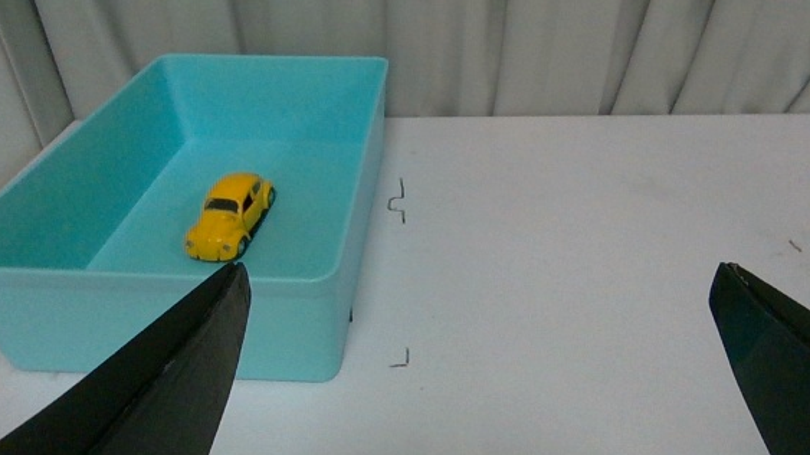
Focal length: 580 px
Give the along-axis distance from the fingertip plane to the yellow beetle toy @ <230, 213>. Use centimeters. Roughly 28.2cm ahead of the tips.
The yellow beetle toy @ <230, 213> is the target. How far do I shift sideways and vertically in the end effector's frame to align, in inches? Move the gripper 6.1in left and 7.8in down.
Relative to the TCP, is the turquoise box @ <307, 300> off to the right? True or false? false
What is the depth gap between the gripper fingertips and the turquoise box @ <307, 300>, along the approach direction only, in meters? 0.158m.
